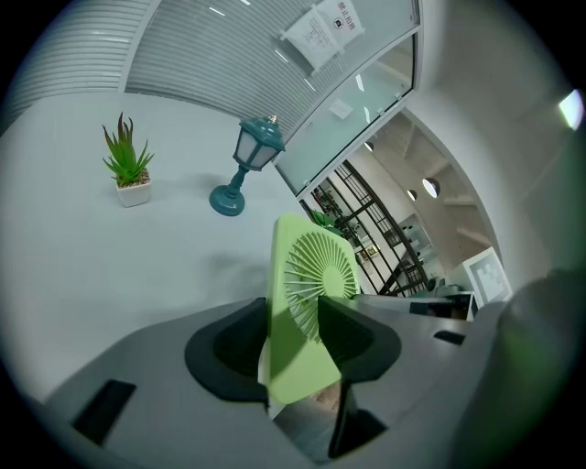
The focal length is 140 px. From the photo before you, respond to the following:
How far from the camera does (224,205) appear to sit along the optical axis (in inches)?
9.67

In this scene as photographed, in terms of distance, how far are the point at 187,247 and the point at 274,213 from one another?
223mm

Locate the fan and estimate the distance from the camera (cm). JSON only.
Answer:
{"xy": [307, 302], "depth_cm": 10.4}

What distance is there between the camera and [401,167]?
12.935ft

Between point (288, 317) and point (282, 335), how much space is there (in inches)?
0.56

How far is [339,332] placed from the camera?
71 mm

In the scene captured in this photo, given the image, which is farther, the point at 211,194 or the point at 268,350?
the point at 211,194

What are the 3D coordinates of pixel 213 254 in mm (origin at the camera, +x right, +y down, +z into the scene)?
(-123, 37, 201)

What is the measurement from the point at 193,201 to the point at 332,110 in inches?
84.23

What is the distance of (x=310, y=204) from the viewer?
87.53 inches

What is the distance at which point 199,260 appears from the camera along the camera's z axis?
181 mm

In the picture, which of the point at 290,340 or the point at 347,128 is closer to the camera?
the point at 290,340

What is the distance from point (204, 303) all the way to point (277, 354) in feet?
0.429

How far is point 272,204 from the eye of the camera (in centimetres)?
37.6

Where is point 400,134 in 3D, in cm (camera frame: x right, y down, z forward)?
(355.5, -315.7, 324.2)

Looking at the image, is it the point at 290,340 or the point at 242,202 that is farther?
the point at 242,202

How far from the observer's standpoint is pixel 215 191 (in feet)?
0.808

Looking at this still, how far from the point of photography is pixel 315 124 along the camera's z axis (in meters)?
1.653
